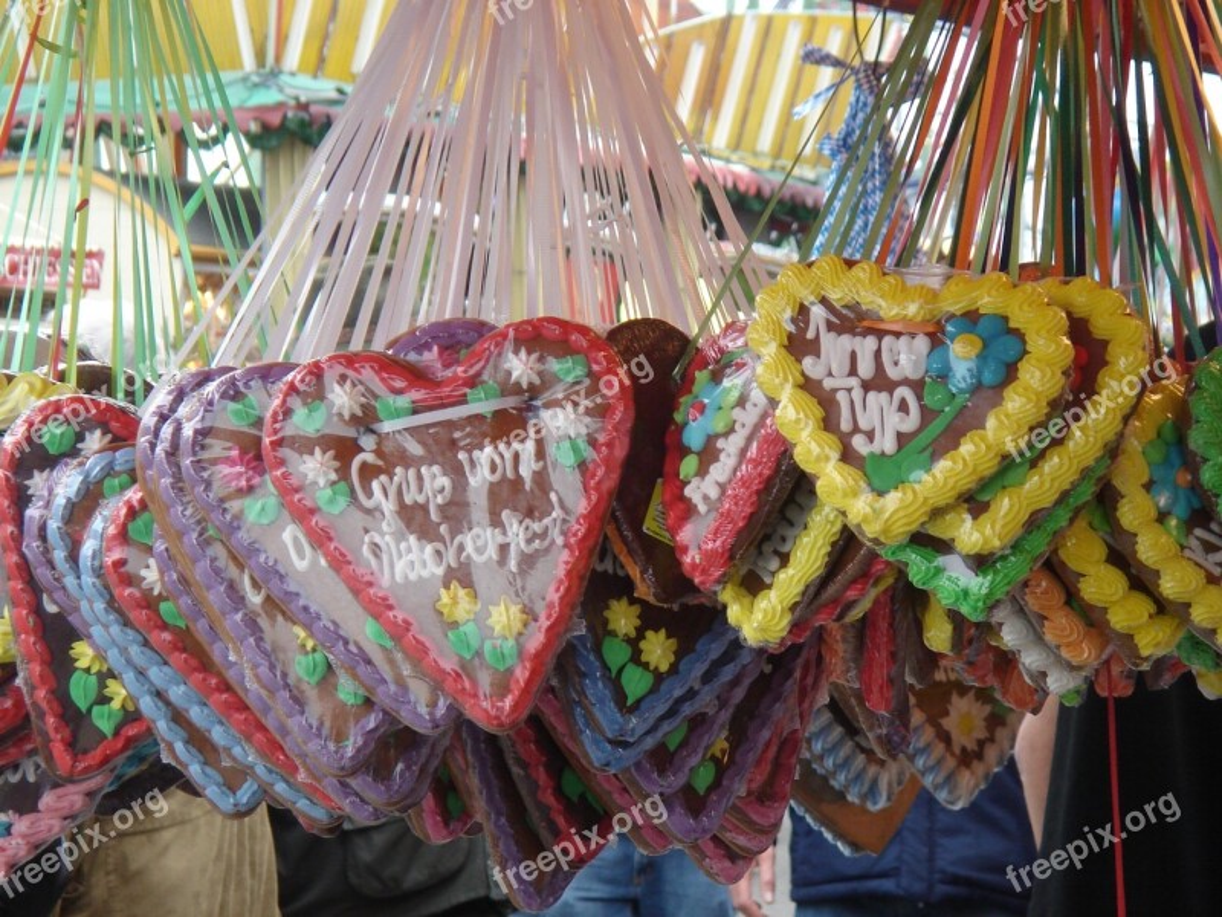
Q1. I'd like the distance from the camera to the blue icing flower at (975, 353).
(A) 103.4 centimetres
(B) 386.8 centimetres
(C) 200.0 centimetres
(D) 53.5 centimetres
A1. (A) 103.4 centimetres

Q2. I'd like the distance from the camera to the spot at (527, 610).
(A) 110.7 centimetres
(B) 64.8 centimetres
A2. (A) 110.7 centimetres

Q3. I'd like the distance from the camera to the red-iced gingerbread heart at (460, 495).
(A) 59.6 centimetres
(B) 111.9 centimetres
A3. (B) 111.9 centimetres

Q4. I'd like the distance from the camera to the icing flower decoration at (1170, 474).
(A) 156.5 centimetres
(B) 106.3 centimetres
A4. (B) 106.3 centimetres

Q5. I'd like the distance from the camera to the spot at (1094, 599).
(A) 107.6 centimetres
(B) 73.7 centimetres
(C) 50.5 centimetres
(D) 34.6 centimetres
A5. (A) 107.6 centimetres

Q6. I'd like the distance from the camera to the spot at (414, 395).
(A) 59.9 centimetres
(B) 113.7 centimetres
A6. (B) 113.7 centimetres

